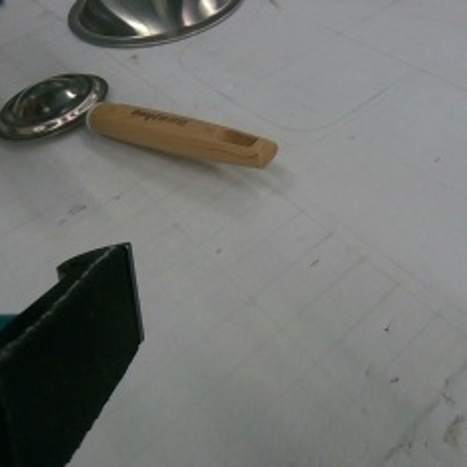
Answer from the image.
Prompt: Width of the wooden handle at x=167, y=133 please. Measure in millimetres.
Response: About 18 millimetres across.

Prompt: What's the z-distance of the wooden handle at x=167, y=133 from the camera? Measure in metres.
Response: Its depth is about 0.219 metres.

